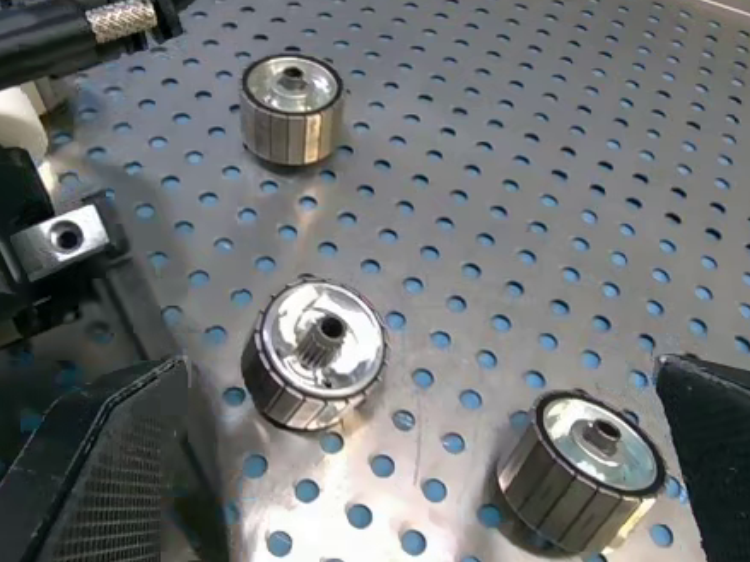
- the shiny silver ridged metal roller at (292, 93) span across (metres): 0.033
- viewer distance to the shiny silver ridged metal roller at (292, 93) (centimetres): 22.6
